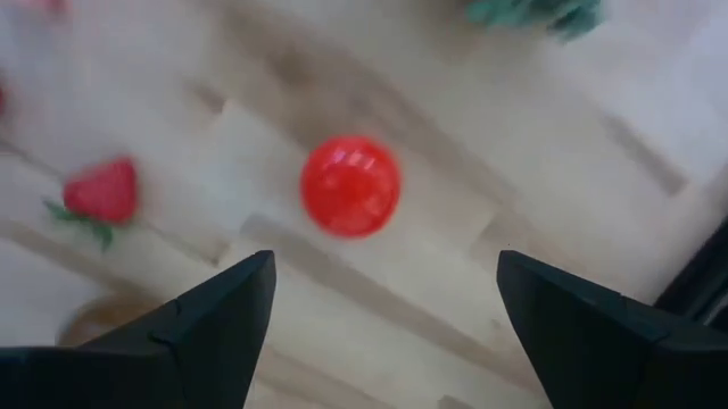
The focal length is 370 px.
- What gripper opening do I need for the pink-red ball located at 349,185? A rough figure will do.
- Approximately 0.05 metres
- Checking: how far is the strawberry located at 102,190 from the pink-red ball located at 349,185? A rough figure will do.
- Approximately 0.12 metres
